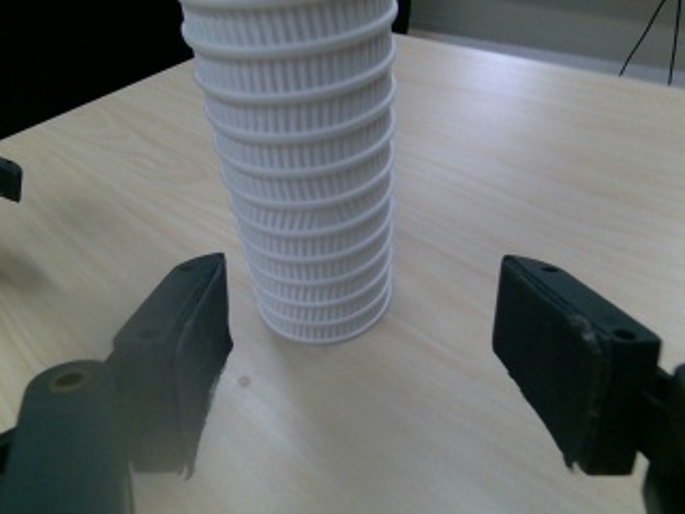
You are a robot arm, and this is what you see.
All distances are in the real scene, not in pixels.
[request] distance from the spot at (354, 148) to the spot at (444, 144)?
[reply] 0.228 metres
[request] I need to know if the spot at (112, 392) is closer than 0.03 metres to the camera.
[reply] nope
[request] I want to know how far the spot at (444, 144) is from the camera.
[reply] 0.383 metres
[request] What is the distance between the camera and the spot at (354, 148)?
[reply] 0.175 metres
